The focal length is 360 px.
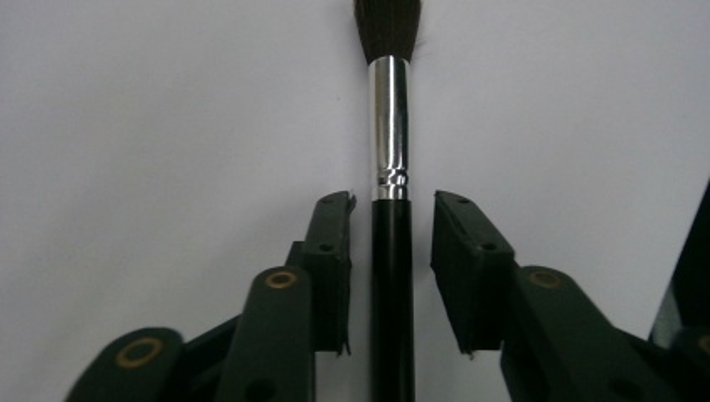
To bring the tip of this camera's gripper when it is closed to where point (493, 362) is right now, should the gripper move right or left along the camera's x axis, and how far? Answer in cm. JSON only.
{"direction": "right", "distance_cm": 3.1}

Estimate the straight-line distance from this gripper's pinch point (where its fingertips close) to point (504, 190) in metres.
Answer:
0.04

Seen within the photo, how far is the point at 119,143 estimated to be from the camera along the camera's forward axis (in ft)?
0.38

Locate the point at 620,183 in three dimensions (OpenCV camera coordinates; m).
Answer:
(0.089, -0.006, 0.121)

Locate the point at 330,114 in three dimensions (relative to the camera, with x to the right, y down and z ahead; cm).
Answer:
(-0.8, -2.9, 12.2)

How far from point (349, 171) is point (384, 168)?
2.4 cm

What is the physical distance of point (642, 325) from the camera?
0.11 meters

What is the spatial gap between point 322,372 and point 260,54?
10.5cm

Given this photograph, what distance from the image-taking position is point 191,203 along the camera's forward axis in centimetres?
11.3

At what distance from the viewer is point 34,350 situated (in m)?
0.10

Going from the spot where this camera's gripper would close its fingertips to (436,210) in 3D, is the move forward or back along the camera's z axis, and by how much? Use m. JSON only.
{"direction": "back", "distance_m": 0.023}

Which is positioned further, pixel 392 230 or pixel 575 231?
pixel 575 231

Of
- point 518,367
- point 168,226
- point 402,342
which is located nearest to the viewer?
point 518,367

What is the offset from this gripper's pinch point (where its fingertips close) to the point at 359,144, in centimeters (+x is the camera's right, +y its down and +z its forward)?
(-0.8, -2.6, 0.6)

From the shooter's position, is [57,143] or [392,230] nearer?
[392,230]

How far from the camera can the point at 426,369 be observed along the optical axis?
10.6 centimetres

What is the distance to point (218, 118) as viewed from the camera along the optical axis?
12.0cm

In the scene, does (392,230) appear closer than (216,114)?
Yes

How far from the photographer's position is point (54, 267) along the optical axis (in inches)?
4.21

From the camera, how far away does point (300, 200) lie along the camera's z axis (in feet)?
0.38

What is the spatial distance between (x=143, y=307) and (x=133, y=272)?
0.01m

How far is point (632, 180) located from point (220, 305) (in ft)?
0.46

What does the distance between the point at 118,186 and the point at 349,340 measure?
0.09 metres

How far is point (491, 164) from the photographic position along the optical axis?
12.1 centimetres

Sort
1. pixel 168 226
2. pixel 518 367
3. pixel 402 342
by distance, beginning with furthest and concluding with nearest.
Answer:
pixel 168 226
pixel 402 342
pixel 518 367

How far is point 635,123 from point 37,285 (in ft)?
0.66

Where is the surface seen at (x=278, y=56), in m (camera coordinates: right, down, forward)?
(-0.027, -0.050, 0.125)
